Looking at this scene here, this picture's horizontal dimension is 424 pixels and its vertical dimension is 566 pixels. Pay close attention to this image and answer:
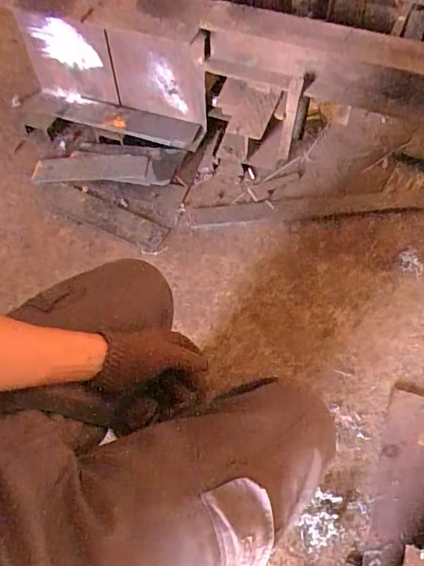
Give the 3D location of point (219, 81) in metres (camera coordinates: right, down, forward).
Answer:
(0.023, -0.617, 1.522)

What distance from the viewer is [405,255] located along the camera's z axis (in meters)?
1.401

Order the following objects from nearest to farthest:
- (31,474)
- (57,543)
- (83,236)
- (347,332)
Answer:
1. (57,543)
2. (31,474)
3. (347,332)
4. (83,236)

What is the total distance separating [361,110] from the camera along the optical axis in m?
1.594

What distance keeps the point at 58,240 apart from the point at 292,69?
2.871 feet

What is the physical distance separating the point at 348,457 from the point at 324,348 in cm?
29.5

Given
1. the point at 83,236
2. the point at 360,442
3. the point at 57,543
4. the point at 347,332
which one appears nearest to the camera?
the point at 57,543

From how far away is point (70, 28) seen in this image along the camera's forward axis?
1559 mm

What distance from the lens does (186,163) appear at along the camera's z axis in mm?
1637

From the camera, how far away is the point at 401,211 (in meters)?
1.540

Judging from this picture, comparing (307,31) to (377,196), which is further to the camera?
(377,196)

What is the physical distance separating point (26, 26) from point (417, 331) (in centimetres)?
155.0

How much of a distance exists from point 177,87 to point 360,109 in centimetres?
59.7

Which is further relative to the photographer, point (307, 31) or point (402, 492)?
point (307, 31)

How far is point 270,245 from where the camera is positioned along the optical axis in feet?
4.803

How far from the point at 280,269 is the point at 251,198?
296mm

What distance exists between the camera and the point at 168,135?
1640 millimetres

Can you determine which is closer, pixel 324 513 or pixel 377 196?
pixel 324 513

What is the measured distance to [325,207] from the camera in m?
1.535

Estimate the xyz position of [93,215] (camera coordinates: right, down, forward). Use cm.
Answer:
(-37.9, -21.0, 153.2)

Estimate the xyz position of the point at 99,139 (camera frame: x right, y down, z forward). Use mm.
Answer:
(-401, -505, 1730)

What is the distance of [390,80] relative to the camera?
1.413 m

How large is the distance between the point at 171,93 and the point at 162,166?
0.743 feet
